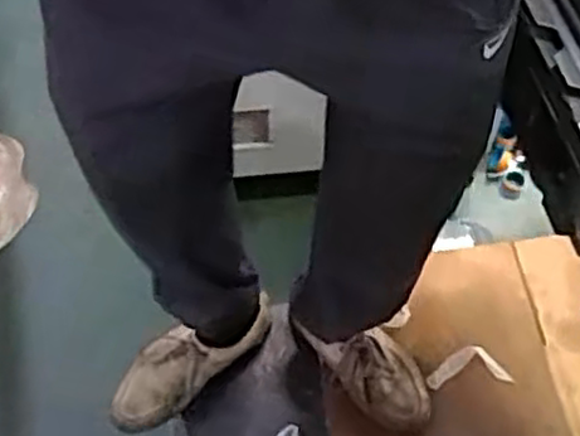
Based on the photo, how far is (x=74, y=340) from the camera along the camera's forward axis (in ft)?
8.037

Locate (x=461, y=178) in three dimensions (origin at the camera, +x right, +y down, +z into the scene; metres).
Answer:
(0.172, -0.041, 0.821)

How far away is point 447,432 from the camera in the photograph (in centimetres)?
125.0

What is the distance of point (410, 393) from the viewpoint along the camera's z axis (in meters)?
1.236

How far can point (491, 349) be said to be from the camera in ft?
4.332

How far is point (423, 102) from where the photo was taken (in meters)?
0.691

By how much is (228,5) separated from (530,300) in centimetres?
87.5

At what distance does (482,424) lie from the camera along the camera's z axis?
126.2 centimetres

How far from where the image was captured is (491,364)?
51.19 inches

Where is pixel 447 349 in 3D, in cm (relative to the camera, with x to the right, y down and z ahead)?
(24.7, 20.0, 131.3)

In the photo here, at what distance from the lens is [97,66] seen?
0.723 meters

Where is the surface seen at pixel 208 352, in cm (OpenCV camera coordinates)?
(-11.3, 18.6, 122.8)

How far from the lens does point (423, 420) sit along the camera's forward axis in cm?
124.6

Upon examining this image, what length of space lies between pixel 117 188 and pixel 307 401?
24.39 inches
